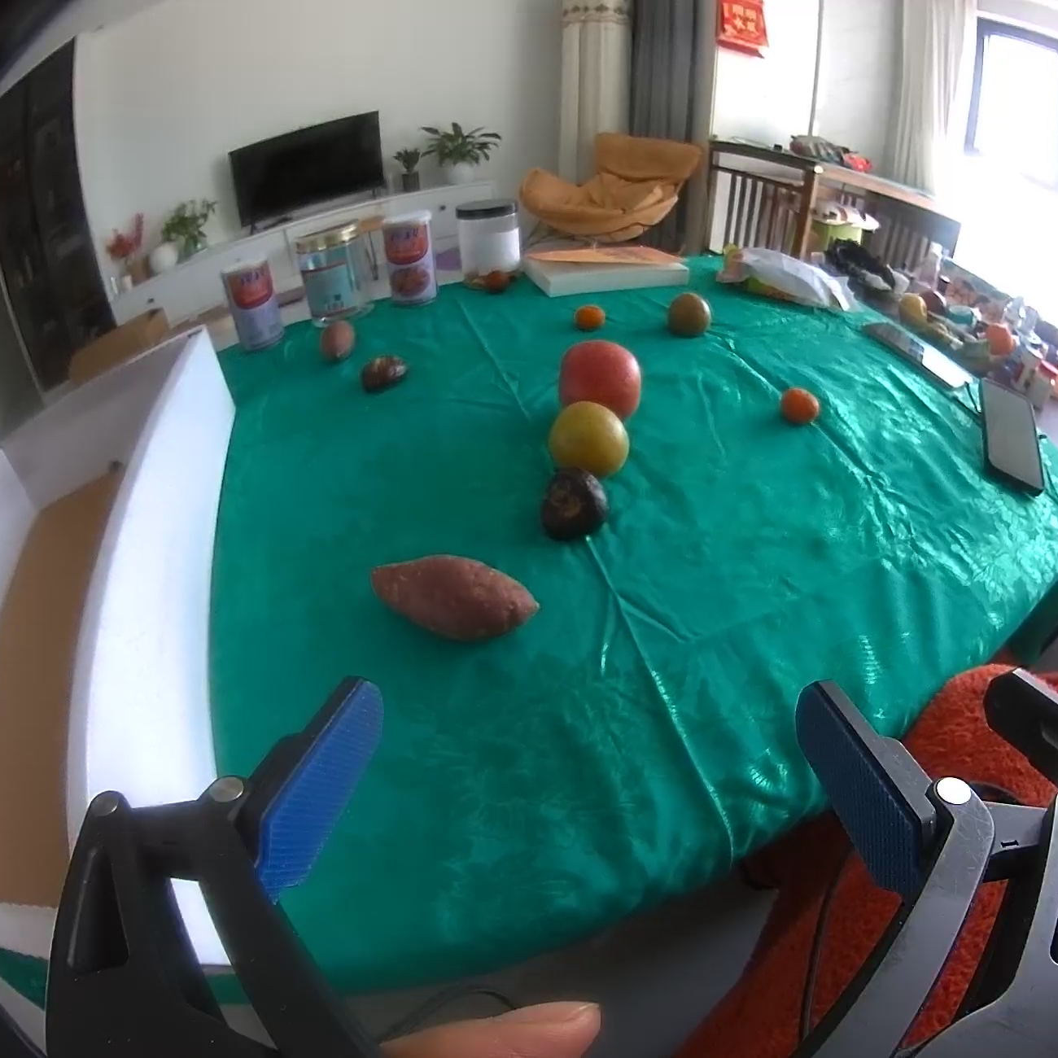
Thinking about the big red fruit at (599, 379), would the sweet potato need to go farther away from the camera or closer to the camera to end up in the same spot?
farther
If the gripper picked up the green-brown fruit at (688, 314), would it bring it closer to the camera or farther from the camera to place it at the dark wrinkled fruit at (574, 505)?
closer
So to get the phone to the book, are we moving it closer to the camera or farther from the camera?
farther
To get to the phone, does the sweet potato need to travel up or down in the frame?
up
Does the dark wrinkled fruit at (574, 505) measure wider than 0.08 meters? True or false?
False
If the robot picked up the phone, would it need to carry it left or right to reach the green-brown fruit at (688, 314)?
left
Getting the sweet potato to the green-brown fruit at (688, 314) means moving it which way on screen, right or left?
right
